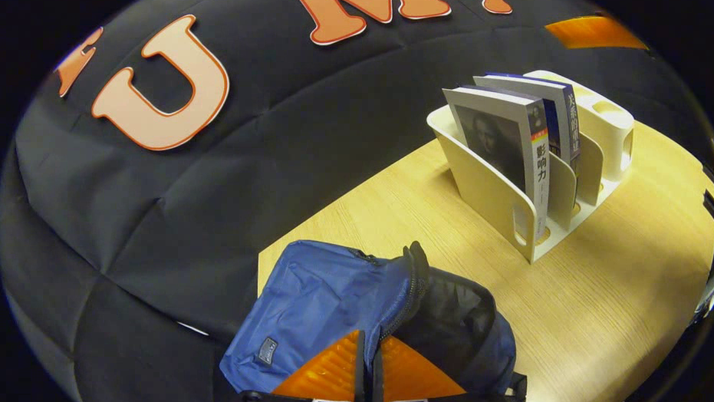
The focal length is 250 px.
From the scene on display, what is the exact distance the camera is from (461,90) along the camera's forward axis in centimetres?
28.0

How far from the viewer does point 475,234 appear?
387mm

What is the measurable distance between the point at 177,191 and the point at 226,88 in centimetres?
30.1

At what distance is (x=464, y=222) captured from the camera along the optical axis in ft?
1.373

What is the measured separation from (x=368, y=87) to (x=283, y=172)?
0.298m

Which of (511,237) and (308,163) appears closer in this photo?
(511,237)

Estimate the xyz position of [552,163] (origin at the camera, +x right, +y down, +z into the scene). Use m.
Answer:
(0.251, -0.066, 0.241)

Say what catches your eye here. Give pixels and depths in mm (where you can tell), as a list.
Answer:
- desk (607,289)
- schoolbag (331,304): 322 mm

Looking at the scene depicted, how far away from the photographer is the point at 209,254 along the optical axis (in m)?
0.601

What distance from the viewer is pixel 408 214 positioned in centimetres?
50.4

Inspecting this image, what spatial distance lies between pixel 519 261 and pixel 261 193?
1.881 ft

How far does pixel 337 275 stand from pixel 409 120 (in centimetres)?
46.4

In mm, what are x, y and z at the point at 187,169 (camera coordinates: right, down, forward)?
(-391, -99, 470)

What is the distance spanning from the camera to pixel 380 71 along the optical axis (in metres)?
0.482

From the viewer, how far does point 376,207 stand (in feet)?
1.880

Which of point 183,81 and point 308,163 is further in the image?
point 308,163

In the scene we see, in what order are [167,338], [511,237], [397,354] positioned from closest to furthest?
[397,354]
[511,237]
[167,338]

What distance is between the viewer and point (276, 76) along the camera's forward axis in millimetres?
414
